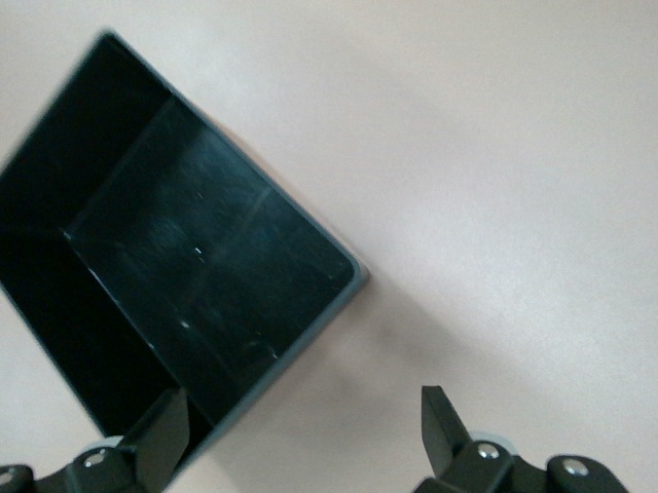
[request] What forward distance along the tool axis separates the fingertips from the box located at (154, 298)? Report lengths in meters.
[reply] 0.261 m.
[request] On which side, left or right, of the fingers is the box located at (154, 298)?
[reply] Left.
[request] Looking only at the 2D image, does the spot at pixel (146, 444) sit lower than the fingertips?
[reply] Yes.
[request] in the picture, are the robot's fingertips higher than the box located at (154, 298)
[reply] No.
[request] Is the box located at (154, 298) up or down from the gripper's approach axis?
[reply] Down.
